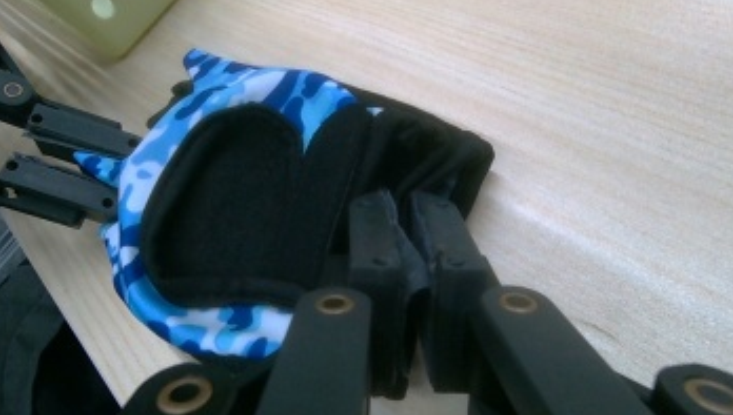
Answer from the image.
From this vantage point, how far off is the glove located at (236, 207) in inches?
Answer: approximately 4.2 in
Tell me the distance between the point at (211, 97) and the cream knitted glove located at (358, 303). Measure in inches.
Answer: not in this picture
